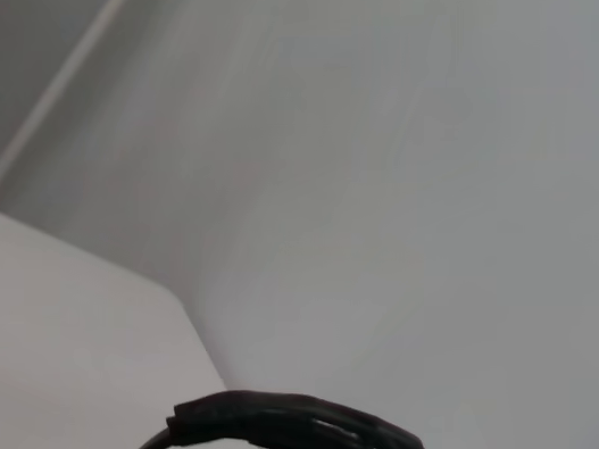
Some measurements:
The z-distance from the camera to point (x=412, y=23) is 70.4 centimetres.
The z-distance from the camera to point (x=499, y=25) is 61.6 centimetres.
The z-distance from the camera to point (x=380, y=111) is 67.6 centimetres.
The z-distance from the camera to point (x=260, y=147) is 79.5 centimetres.
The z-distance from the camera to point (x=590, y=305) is 45.0 centimetres.
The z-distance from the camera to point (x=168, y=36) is 113.3 centimetres.
